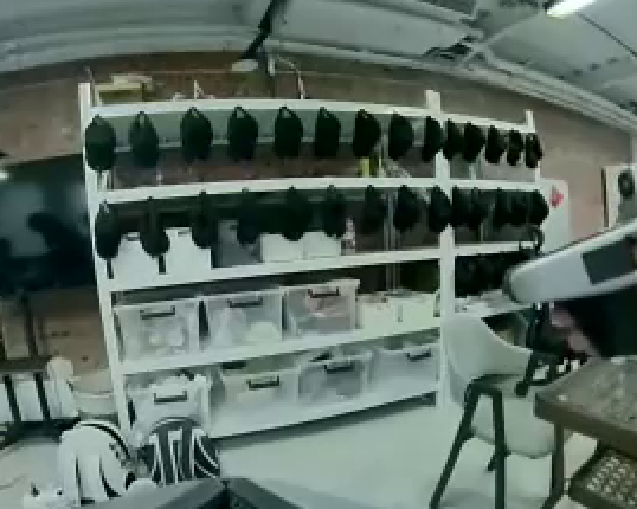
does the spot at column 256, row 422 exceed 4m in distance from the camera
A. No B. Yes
A
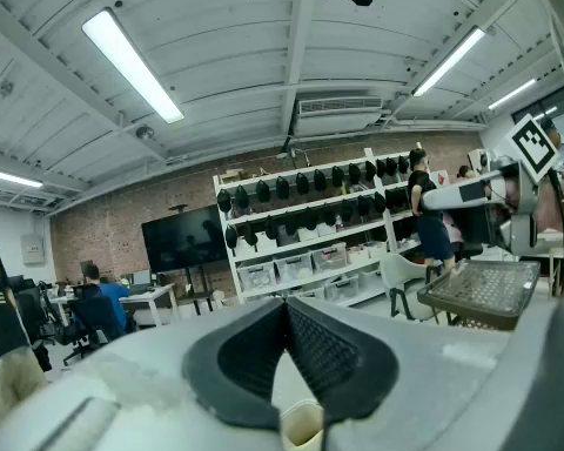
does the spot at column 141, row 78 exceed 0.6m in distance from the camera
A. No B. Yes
B
